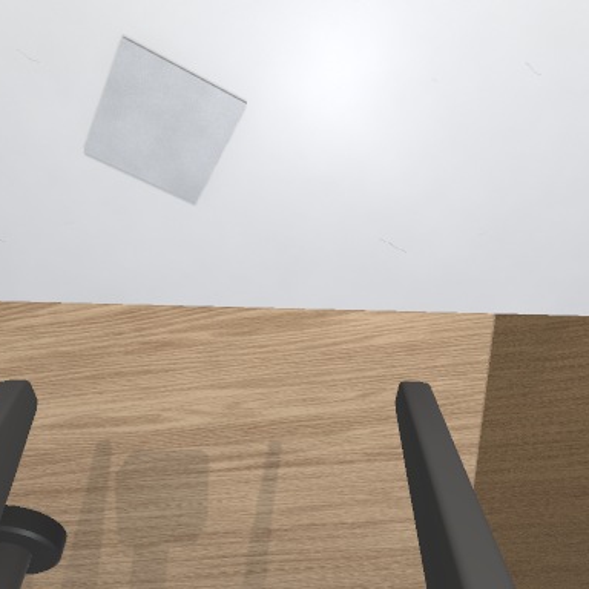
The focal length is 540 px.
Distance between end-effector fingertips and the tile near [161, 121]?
17.2 centimeters

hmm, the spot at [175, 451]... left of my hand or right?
left

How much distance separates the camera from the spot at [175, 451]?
42.1 centimeters

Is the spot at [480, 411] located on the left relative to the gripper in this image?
nope

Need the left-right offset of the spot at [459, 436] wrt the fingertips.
15.1 centimeters right

